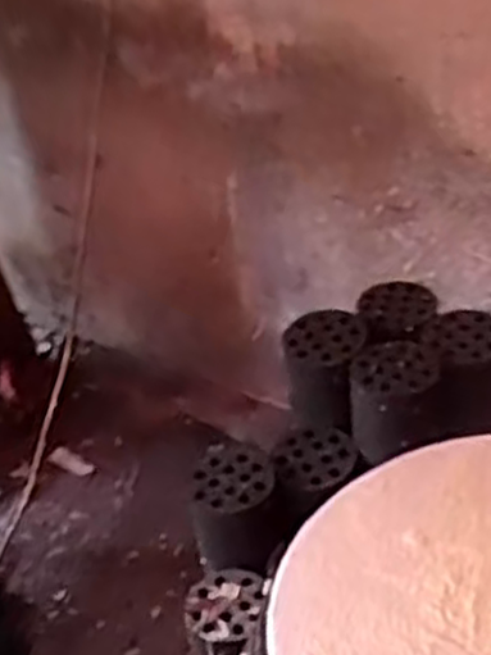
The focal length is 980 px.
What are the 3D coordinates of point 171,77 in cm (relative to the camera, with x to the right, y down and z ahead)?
(-12.6, -42.9, 173.1)

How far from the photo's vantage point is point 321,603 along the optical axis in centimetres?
70.7

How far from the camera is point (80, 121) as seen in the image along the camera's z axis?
6.224ft

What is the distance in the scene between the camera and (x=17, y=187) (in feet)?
7.086

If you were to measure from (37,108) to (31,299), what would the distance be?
57.5cm

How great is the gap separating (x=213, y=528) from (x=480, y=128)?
2.359ft

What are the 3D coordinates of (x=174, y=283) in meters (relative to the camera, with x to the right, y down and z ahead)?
(-0.141, -0.087, 2.014)

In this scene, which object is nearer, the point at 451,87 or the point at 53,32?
the point at 451,87

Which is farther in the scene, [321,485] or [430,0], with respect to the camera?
[430,0]

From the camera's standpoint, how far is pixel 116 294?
211.6cm

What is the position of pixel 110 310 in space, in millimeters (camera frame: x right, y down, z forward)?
(-288, -34, 2152)

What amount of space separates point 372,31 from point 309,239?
463 millimetres

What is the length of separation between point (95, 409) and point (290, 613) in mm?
1641

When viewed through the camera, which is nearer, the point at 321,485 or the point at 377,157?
the point at 321,485

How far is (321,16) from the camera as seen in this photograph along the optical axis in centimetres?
136.2

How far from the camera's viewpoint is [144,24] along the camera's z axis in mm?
1649

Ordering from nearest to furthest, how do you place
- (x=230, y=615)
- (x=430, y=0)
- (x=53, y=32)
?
1. (x=230, y=615)
2. (x=430, y=0)
3. (x=53, y=32)

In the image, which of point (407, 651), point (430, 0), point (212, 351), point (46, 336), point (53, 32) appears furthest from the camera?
point (46, 336)

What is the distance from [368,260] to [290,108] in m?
0.290

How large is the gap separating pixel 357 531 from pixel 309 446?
1.291 feet

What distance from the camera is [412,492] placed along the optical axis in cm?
78.2

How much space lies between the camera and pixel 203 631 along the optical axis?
3.486 ft

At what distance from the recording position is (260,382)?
204.2 cm
